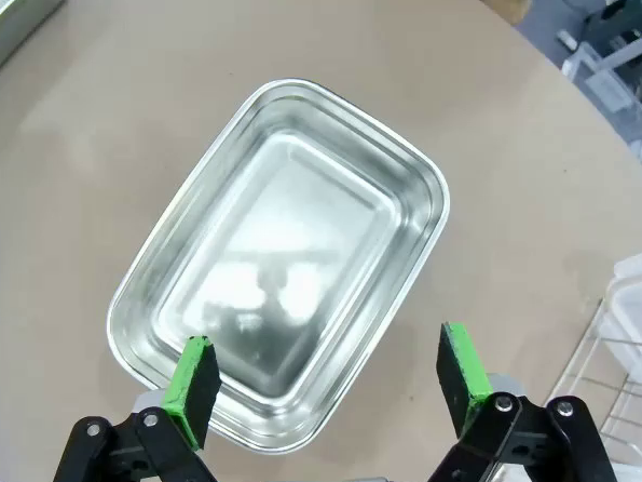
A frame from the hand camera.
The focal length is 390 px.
Can you tell how far the point at (639, 108) is from the camera?
51.8 inches

Figure out whether the point at (628, 224) or the point at (221, 185) is nearer the camera.
the point at (221, 185)

From the camera's point of view, is the point at (19, 135) more than 15 inches away? True or false?
false

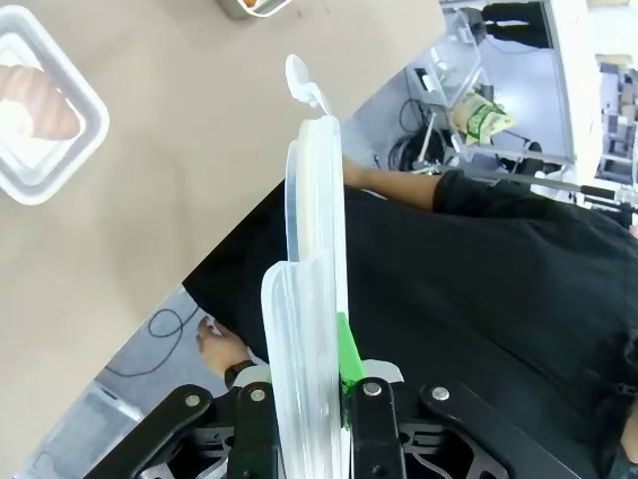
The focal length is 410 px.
Can you tell how far the lidded pan @ (25, 102) is from the camera?
12.5 inches

Figure out whether the point at (426, 89) or the point at (483, 331) is nearer the camera.
the point at (483, 331)

From the camera's point of view, is the point at (377, 330) more than 30 inches away? True or false?
false

